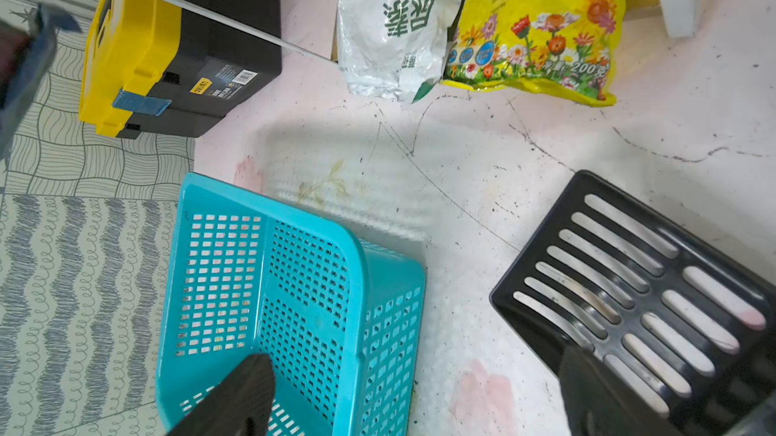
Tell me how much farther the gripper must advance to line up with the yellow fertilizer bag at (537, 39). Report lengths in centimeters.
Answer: approximately 12.4 centimeters
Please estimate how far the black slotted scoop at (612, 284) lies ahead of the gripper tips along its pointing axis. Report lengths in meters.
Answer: approximately 0.089 meters
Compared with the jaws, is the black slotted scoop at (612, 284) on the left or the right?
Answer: right
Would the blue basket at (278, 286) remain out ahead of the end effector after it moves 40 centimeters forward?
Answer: no
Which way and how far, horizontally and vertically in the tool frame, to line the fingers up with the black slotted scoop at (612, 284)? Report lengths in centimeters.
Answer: 11.3 centimeters right, 5.5 centimeters down
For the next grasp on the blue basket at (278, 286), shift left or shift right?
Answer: left
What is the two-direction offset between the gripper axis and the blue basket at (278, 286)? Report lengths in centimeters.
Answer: 17.9 centimeters left, 24.0 centimeters down
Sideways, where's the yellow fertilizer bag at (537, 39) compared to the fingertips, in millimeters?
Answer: 61 millimeters right
